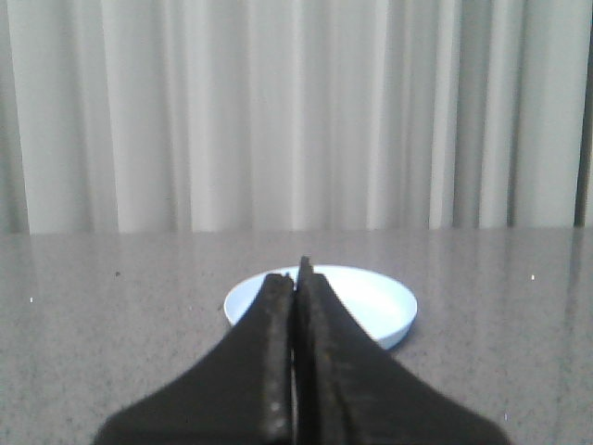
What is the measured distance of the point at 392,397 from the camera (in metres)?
0.066

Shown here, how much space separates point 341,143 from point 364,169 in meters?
0.060

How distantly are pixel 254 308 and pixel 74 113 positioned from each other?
77.7 centimetres

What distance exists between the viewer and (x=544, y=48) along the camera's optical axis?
2.450ft

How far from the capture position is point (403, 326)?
38.1cm

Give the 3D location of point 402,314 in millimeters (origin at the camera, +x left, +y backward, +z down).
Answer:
(-100, -433, 107)

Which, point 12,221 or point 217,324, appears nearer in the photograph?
point 217,324

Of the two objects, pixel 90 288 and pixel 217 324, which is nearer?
pixel 217 324

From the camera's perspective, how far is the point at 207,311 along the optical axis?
0.464 metres

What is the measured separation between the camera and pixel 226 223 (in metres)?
0.785

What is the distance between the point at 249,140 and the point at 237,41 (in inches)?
6.31

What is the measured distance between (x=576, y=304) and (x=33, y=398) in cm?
49.5

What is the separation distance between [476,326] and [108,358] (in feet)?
1.070

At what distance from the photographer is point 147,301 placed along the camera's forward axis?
0.493 meters

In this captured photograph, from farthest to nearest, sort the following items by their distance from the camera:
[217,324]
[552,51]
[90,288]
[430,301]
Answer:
[552,51], [90,288], [430,301], [217,324]

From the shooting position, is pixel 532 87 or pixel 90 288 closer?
pixel 90 288

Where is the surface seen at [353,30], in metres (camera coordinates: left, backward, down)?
(-0.091, -0.739, -0.278)

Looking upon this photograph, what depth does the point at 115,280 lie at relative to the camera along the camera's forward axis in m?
0.558

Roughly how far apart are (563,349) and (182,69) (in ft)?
2.121

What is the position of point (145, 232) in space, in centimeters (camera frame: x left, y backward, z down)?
(26.5, -79.2, 5.3)

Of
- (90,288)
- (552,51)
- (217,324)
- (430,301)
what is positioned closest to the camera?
(217,324)

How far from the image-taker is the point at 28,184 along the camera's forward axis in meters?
0.767

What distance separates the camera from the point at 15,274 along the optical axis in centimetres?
58.8
